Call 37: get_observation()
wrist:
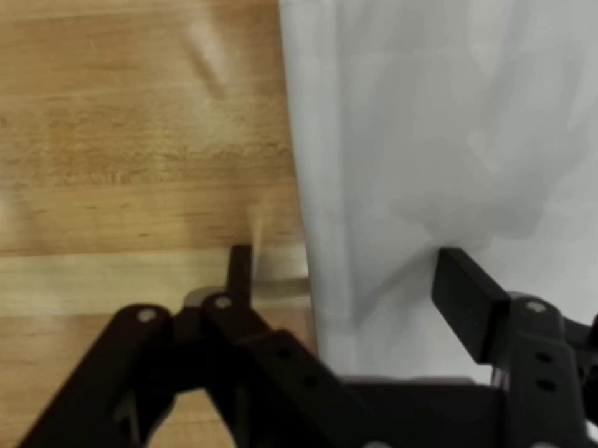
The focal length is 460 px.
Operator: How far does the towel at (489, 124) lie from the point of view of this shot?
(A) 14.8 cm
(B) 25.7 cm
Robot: A
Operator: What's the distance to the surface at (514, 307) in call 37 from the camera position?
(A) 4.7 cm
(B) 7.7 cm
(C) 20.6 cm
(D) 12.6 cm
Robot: D
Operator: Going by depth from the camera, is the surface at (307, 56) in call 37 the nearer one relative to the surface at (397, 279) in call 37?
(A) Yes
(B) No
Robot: A
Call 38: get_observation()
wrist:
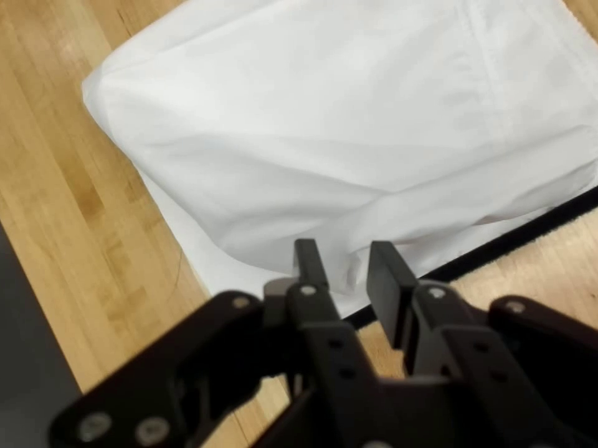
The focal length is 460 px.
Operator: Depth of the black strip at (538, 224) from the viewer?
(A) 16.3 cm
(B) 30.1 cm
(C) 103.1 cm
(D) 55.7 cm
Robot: B
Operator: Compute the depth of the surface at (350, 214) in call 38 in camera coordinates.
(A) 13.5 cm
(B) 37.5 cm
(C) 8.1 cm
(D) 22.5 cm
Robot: D
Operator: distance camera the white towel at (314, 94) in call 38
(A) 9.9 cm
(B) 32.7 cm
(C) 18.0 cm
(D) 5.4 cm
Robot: B
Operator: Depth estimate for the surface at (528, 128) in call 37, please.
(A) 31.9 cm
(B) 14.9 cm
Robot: B
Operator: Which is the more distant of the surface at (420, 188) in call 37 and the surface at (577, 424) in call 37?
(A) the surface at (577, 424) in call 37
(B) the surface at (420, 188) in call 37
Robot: B
